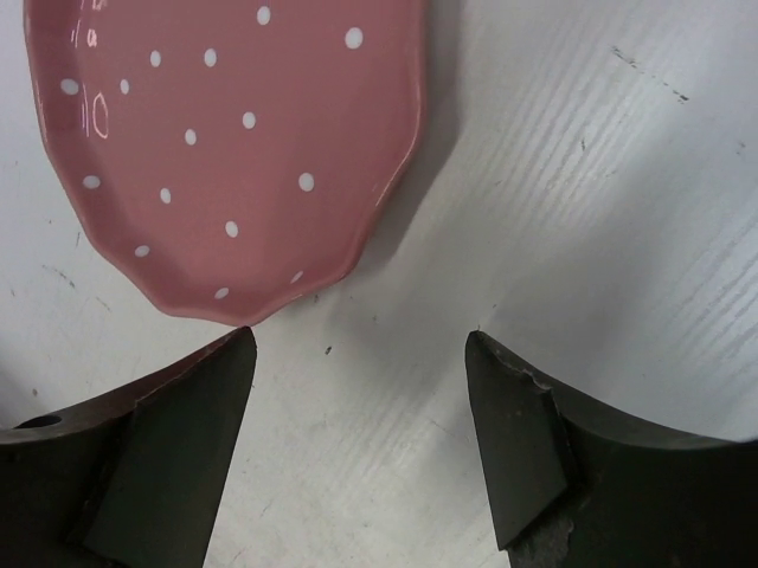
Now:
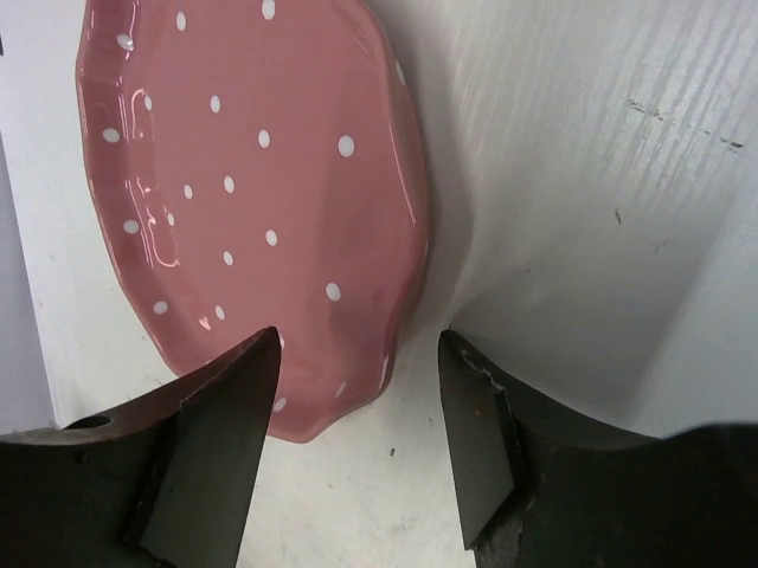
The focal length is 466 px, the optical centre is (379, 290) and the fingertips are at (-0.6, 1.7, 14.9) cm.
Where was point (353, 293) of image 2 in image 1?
[328, 185]
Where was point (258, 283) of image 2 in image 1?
[221, 167]
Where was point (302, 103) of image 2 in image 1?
out of view
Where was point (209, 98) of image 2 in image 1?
out of view
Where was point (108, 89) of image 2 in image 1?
out of view
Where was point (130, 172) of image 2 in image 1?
[82, 22]
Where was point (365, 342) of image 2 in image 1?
[331, 235]
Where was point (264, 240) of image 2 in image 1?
[239, 122]
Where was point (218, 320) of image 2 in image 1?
[162, 203]
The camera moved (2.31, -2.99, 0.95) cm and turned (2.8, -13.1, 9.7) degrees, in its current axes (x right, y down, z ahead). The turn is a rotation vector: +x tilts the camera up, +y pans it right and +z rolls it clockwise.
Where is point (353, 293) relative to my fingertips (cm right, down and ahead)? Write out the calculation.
Same point in image 1: (328, 185)
Lens distortion: small
Corrected for the turn = (328, 185) rotated by (-2.8, 13.1, -9.7) degrees = (420, 210)
Parallax in y = 210 - 293 = -83 px
Pixels from centre = 210 - 290 = -80 px
Depth = (focal length * move down - pixels from centre * move ahead) / parallax = (466 * (-2.99) - (-80) * 0.95) / (-83) = (-1393.34 - (-76)) / (-83) = -1317.34 / (-83) = 15.9 cm
Right of the camera = (x - centre x) * depth / focal length = (353 - 379) * 15.9 / 466 = -0.9 cm
Down from the camera = (y - centre y) * depth / focal length = (293 - 290) * 15.9 / 466 = 0.1 cm
From the fingertips = (right, down, depth) - fingertips = (-0.9, 0.1, 15.9) - (-0.6, 1.7, 14.9) = (-0.3, -1.6, 1.0) cm
If I closed now, would that point be between the fingertips? no
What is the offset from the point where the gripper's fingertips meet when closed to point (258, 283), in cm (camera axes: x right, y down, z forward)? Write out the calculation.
Same point in image 1: (221, 167)
Lens distortion: small
Corrected for the turn = (221, 167) rotated by (-2.8, 13.1, -9.7) degrees = (318, 215)
Parallax in y = 215 - 283 = -68 px
Pixels from centre = 215 - 290 = -75 px
Depth = (focal length * move down - pixels from centre * move ahead) / parallax = (466 * (-2.99) - (-75) * 0.95) / (-68) = (-1393.34 - (-71.25)) / (-68) = -1322.09 / (-68) = 19.4 cm
Right of the camera = (x - centre x) * depth / focal length = (258 - 379) * 19.4 / 466 = -5.0 cm
Down from the camera = (y - centre y) * depth / focal length = (283 - 290) * 19.4 / 466 = -0.3 cm
From the fingertips = (right, down, depth) - fingertips = (-5.0, -0.3, 19.4) - (-0.6, 1.7, 14.9) = (-4.4, -2.0, 4.5) cm
If I closed now, would that point be between the fingertips? no
